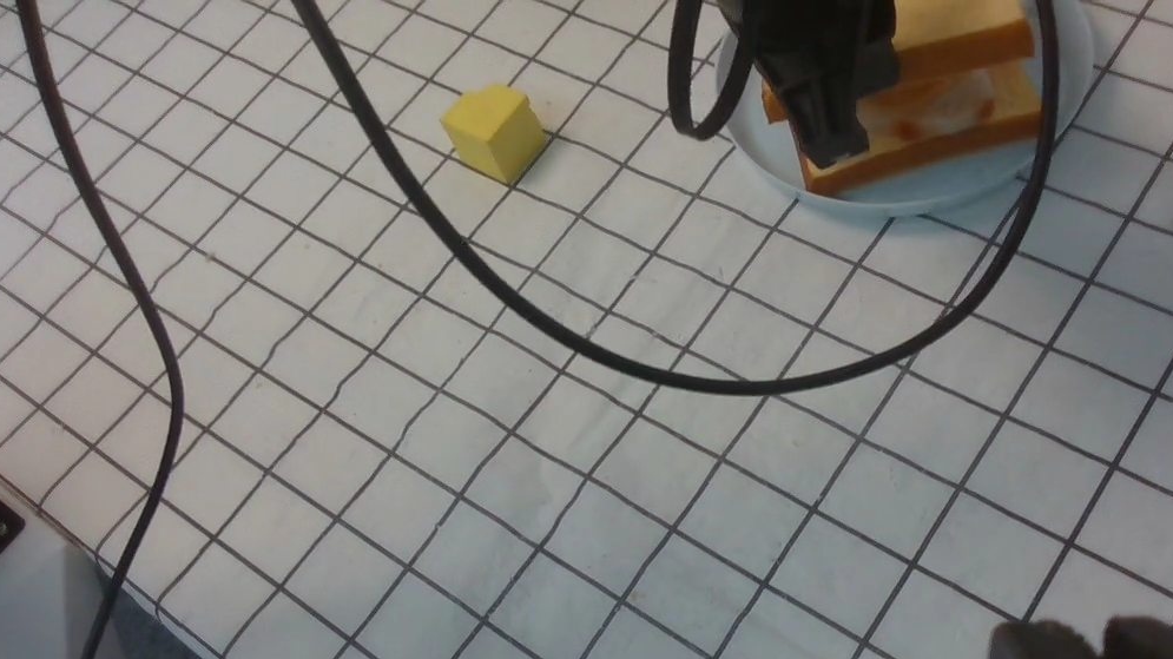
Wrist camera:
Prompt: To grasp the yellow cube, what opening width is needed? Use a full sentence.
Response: The real width of the yellow cube is roughly 4.9 cm.

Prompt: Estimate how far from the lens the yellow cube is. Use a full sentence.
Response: From where the picture was taken, the yellow cube is about 56.3 cm away.

